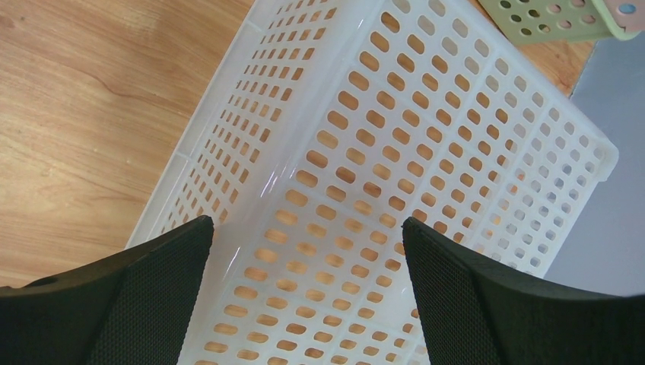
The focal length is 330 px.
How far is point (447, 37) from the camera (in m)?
0.14
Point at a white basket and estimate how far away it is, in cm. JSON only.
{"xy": [379, 117], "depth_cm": 14.1}
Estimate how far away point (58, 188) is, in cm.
20.0
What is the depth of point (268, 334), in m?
0.15
